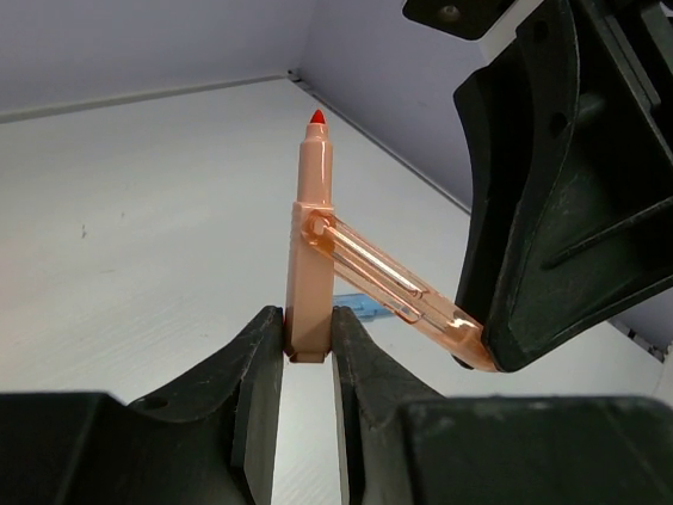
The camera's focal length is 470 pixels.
How far away from the viewer does point (161,361) sit? I need it in cm.
Answer: 36.7 centimetres
Depth-wise, point (658,326) or point (106,269): which comes first?
Answer: point (106,269)
Tell me the distance between the camera and point (242,283). I need it in cm.
Answer: 45.2 centimetres
Please report the distance between the lens and point (496,256). I need it in cm.
Answer: 18.0 centimetres
Range to point (60,270)? I need it in cm.
Answer: 39.4 centimetres
